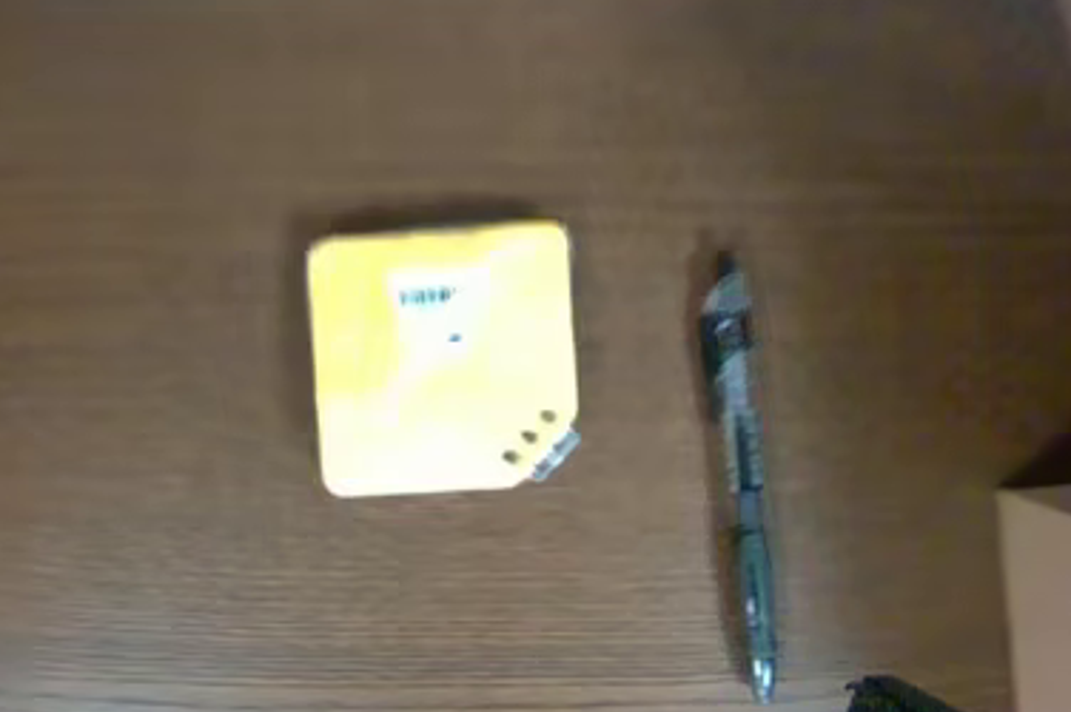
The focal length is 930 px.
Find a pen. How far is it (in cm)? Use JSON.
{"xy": [730, 303], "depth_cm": 28.6}
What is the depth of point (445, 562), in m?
0.305
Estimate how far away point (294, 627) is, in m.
0.313
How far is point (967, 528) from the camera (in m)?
0.285
